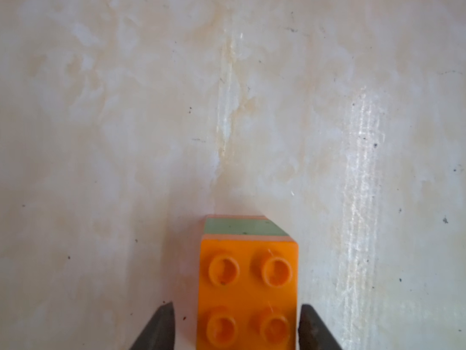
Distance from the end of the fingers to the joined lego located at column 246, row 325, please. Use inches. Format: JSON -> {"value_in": 0.3}
